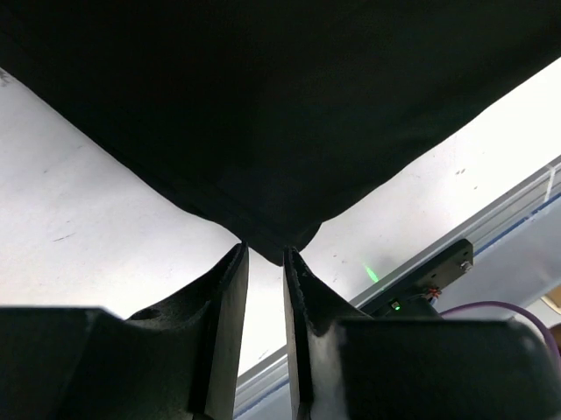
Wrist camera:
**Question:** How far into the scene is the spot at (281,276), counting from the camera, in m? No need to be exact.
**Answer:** roughly 0.10 metres

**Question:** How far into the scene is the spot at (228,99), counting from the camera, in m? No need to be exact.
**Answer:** roughly 0.15 metres

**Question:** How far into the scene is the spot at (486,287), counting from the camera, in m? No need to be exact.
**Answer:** roughly 0.49 metres

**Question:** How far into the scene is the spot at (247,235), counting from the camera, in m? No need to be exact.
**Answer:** roughly 0.21 metres

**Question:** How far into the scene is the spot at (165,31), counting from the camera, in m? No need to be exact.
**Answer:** roughly 0.12 metres

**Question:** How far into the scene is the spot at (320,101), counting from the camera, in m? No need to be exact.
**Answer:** roughly 0.16 metres

